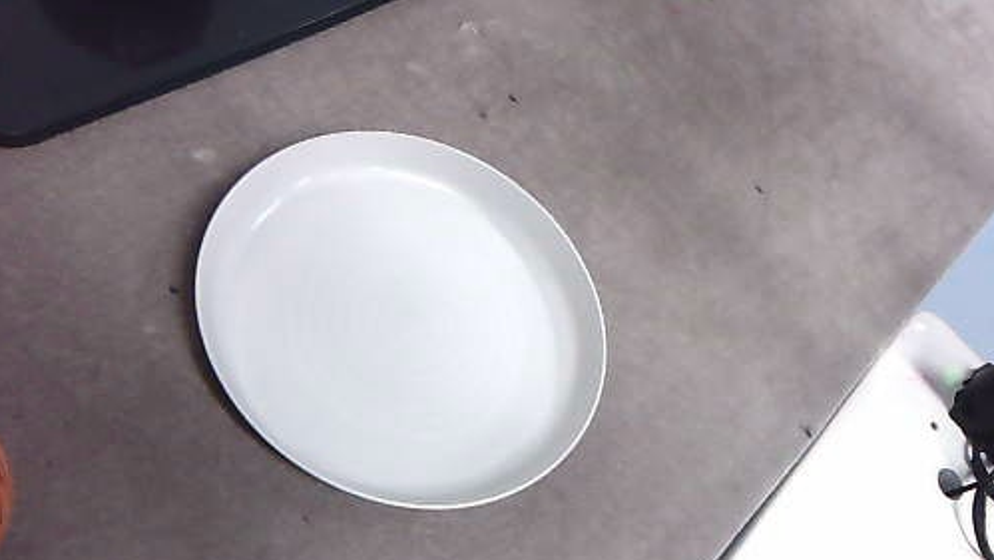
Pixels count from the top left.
In the real world, how wide is the plate?
1. 0.38m 2. 0.19m 3. 0.76m 4. 1.54m
2
